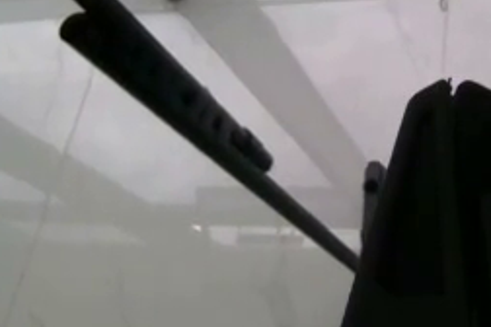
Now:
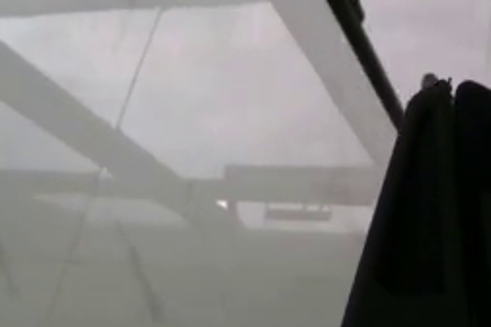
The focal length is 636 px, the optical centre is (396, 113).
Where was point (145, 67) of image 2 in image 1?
[72, 144]
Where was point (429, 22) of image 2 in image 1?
[374, 96]
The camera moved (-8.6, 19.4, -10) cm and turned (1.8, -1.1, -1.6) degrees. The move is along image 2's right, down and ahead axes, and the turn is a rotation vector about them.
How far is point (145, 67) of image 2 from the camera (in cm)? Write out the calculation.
Same point in image 1: (72, 144)
Lens distortion: small
Without the rotation = (72, 144) rotated by (-1.8, 1.1, 1.6) degrees = (86, 155)
Shift in y = 155 − 67 = 88 px
Pixels from centre = 155 − 113 = 42 px
Depth = (focal length × move down − pixels from centre × move ahead) ÷ shift = (636 × 19.4 − 42 × (-10)) ÷ 88 = (12338.4 − (-420)) ÷ 88 = 12758.4 ÷ 88 = 145.0 cm
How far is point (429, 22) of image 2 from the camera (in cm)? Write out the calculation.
Same point in image 1: (374, 96)
Lens distortion: small
Without the rotation = (374, 96) rotated by (-1.8, 1.1, 1.6) degrees = (386, 116)
Shift in y = 116 − 22 = 94 px
Pixels from centre = 116 − 113 = 3 px
Depth = (focal length × move down − pixels from centre × move ahead) ÷ shift = (636 × 19.4 − 3 × (-10)) ÷ 94 = (12338.4 − (-30)) ÷ 94 = 12368.4 ÷ 94 = 131.6 cm
